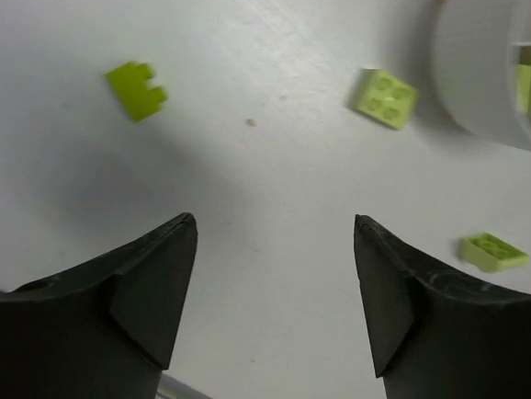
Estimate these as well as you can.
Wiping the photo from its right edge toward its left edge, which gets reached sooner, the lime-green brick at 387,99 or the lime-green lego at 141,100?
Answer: the lime-green brick
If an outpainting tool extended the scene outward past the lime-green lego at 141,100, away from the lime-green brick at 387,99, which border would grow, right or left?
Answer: left
